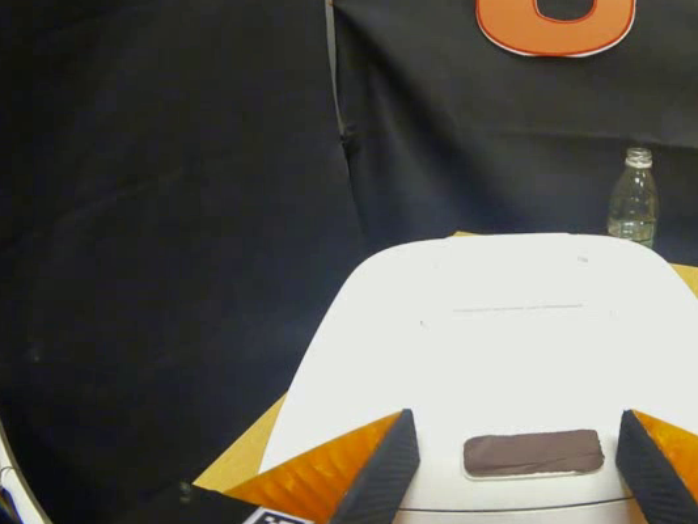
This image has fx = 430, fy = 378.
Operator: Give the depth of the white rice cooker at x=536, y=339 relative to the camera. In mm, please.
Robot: That's 202 mm.
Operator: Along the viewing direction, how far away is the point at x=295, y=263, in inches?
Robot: Around 31.6 in.
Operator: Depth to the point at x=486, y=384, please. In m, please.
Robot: Estimated at 0.184 m.
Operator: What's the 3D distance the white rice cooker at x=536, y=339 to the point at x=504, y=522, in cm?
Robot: 11.7 cm
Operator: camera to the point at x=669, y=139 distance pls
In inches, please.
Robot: Roughly 18.1 in from the viewpoint.
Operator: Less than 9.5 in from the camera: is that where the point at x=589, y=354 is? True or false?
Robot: True
